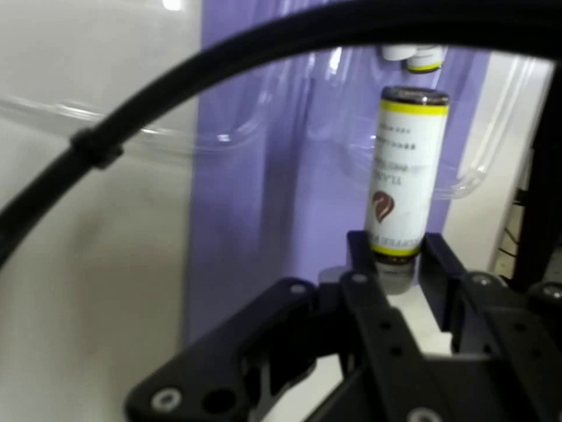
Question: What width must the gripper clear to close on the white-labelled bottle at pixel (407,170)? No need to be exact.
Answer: 23mm

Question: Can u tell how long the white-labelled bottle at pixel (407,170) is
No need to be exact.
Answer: 78mm

